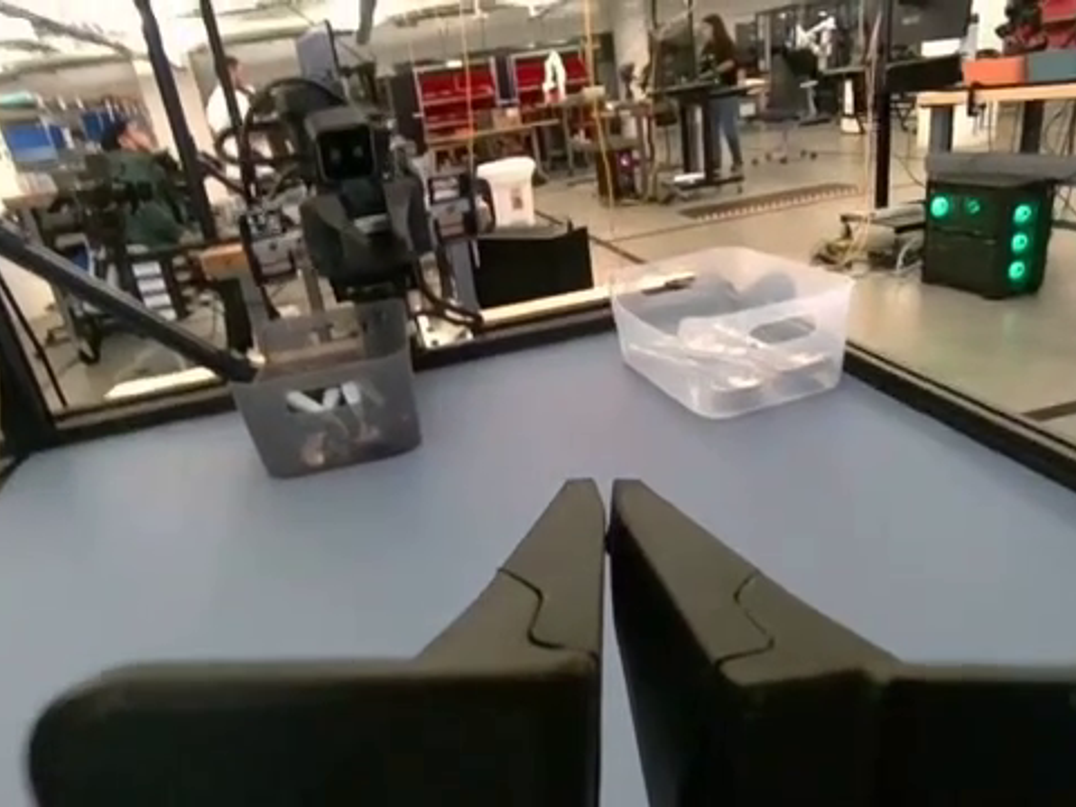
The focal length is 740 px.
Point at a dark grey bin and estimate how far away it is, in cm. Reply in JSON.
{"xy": [314, 436], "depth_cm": 55.1}
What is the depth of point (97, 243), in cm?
185.7
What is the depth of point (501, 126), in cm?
462.0
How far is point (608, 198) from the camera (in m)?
4.995
